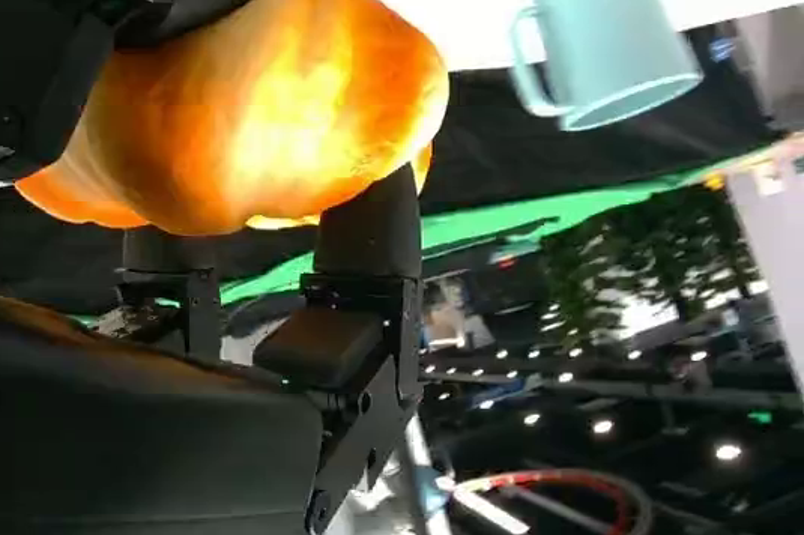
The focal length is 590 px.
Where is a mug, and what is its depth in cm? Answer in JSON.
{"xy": [606, 32], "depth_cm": 33.1}
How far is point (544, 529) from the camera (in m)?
4.097
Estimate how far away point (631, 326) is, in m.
3.833
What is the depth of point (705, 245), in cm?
365.9
